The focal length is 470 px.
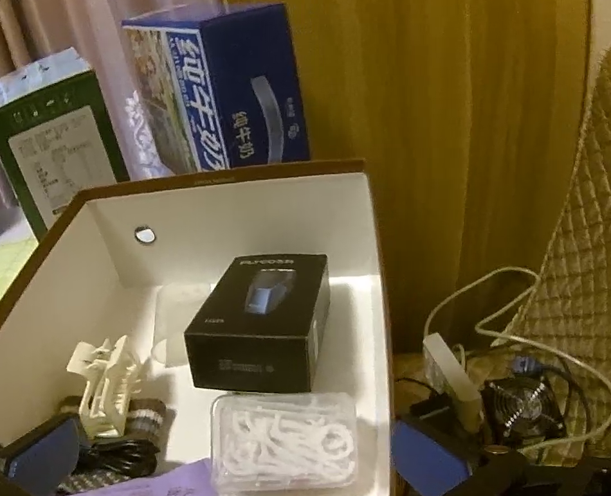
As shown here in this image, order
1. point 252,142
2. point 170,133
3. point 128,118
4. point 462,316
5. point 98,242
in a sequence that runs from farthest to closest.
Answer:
point 128,118
point 462,316
point 170,133
point 252,142
point 98,242

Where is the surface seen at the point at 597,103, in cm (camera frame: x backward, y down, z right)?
(-50.5, -18.9, 37.0)

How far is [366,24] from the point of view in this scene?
54.7 cm

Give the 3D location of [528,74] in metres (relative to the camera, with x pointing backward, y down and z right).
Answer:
(-0.598, -0.249, 0.319)

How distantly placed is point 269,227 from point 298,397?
6.48 inches

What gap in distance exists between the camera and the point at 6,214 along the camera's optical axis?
0.637 m

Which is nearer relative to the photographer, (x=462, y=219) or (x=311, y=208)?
(x=311, y=208)

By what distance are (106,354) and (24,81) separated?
372 millimetres

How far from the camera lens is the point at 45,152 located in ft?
1.433

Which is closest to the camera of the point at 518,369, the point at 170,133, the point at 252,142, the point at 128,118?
the point at 252,142

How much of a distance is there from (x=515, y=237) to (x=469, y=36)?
13.60 inches

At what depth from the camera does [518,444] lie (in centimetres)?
57.9

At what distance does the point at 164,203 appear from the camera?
0.388 m

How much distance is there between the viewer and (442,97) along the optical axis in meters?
0.611

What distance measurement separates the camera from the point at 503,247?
2.509 ft

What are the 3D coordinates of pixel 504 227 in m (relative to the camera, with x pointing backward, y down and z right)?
(-0.743, -0.039, 0.327)

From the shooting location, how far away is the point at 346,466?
255 mm

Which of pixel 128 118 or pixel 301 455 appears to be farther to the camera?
pixel 128 118

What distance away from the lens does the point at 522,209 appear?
2.380ft

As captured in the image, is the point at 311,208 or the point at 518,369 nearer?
the point at 311,208

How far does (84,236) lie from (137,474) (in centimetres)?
21.0

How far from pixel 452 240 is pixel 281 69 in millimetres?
432

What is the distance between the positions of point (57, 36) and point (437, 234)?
3.960 ft
